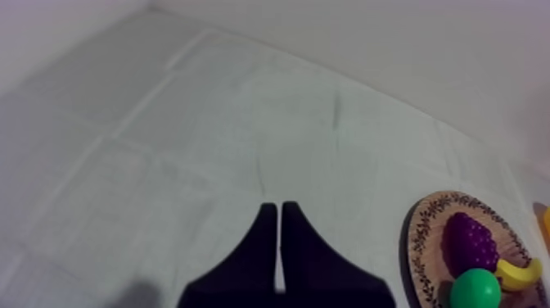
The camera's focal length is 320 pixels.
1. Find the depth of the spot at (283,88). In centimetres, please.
55.1 centimeters
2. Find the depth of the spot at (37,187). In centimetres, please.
28.8 centimeters
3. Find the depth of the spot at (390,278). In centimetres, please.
32.6 centimeters
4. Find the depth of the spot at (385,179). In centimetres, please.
45.2 centimeters
